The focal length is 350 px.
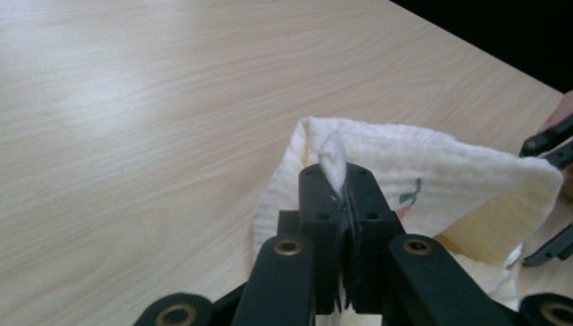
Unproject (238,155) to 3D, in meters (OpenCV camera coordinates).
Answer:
(-0.034, -0.006, 0.252)

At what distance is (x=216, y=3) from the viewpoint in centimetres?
43.7

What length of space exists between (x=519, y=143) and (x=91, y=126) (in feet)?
1.318

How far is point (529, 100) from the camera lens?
17.46 inches

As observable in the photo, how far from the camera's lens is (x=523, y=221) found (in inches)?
6.77

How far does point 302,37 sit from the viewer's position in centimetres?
42.5

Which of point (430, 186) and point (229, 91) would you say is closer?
point (430, 186)

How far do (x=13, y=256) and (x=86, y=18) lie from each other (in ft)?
0.856

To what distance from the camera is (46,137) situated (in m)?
0.226

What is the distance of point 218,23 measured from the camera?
1.311 feet

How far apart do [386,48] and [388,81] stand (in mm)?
96

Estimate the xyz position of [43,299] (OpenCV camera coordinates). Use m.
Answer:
(-0.111, 0.062, 0.159)

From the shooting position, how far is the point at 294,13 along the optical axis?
18.71 inches

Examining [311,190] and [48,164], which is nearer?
[311,190]

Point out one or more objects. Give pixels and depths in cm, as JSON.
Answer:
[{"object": "cloth", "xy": [332, 150], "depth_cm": 11.3}]

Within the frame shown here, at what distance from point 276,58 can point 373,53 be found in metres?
0.143

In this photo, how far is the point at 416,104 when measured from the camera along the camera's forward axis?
14.46 inches
